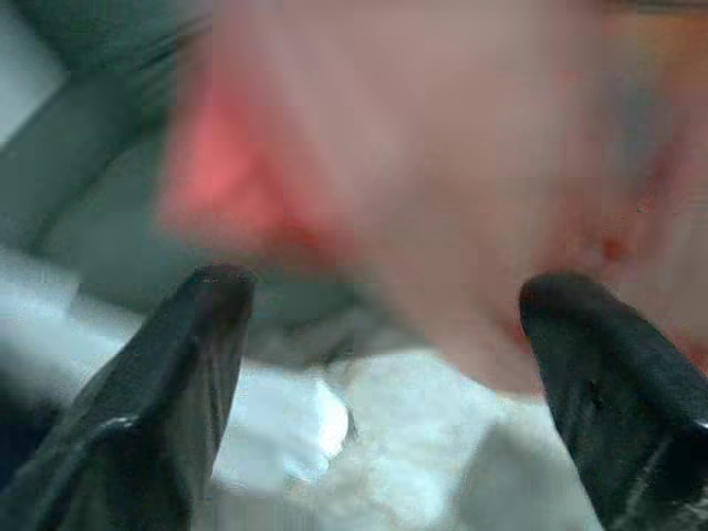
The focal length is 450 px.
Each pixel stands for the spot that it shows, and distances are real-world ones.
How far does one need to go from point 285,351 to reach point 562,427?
944mm

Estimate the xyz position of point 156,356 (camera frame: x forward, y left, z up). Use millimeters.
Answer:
(64, 29, -13)

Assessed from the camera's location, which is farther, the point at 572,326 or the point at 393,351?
the point at 393,351

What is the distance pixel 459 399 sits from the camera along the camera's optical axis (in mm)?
788

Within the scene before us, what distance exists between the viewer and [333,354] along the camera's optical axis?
0.937 meters

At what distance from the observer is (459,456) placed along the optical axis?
73.4 cm

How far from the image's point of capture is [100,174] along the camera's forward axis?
3.111ft

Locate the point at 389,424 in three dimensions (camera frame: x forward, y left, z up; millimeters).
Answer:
(815, -55, -290)

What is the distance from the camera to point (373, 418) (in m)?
0.833

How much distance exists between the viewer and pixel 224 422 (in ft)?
0.274

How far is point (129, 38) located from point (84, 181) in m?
0.313

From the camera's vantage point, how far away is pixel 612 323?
0.073 m

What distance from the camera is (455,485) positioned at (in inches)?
28.02

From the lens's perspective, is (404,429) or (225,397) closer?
(225,397)

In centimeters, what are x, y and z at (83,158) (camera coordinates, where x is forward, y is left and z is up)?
(92.9, 57.8, 22.3)

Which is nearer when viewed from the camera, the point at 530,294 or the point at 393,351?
the point at 530,294

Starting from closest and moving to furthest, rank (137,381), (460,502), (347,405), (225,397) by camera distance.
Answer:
(137,381) < (225,397) < (460,502) < (347,405)

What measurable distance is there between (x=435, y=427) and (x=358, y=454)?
0.148 meters

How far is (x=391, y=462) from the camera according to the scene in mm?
775

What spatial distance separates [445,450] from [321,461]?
234 mm

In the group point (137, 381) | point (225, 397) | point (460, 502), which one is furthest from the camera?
point (460, 502)

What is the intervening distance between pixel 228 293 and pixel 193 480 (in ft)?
0.106

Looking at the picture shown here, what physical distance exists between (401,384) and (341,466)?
182 mm
